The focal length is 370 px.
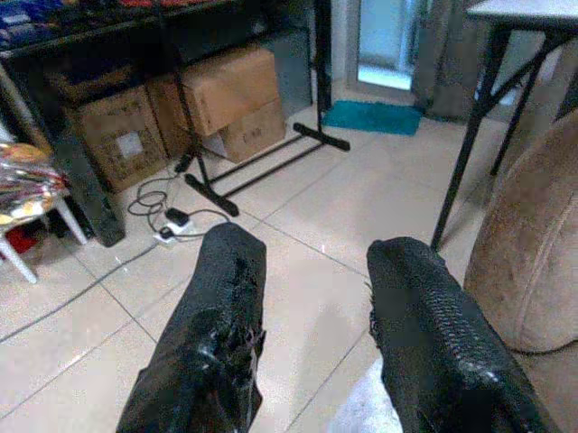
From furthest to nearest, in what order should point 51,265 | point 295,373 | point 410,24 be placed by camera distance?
1. point 410,24
2. point 51,265
3. point 295,373

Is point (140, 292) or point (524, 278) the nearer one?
point (524, 278)

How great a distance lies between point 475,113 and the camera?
2.753 feet

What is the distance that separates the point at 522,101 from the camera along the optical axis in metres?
1.15

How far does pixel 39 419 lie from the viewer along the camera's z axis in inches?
34.67

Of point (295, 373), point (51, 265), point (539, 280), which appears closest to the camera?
point (539, 280)

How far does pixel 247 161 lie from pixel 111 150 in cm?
54.4

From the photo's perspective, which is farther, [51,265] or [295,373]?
[51,265]

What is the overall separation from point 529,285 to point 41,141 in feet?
4.98

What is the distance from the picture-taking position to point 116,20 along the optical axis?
1.05 meters

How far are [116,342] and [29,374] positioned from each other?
22.7 cm

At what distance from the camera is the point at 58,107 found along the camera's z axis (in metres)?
1.04

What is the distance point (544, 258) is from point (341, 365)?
58.1cm

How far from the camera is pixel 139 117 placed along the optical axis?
145.9cm

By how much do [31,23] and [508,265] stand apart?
147.9 cm

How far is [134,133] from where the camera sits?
4.819ft

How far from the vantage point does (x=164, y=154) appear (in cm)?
160.0

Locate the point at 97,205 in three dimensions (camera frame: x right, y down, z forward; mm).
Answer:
(-645, -28, 1218)

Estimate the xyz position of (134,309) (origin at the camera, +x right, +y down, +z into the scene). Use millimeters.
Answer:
(-462, 286, 1081)

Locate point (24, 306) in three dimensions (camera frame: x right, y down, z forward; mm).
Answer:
(-827, 289, 1135)

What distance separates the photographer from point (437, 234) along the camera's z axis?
104.8cm

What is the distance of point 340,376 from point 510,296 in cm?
52.7

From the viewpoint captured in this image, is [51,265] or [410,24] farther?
[410,24]
